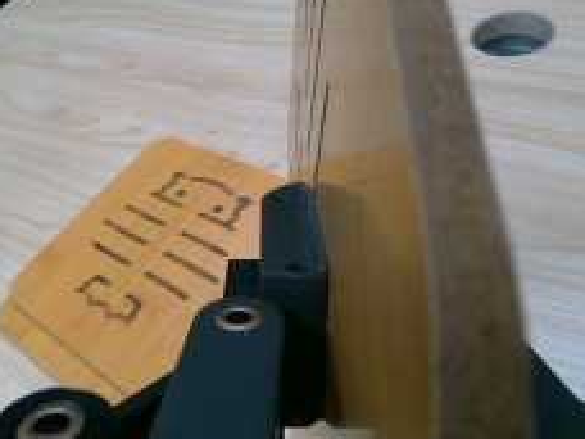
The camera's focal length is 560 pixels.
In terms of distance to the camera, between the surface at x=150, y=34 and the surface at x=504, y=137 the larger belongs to the surface at x=150, y=34.
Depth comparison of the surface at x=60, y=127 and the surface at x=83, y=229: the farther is the surface at x=60, y=127.
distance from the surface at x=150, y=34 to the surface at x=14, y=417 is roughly 473 mm
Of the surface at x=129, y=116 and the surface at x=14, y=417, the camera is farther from the surface at x=129, y=116.
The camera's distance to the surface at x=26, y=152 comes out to 414 mm.
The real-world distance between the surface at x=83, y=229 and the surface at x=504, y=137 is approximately 247 mm.
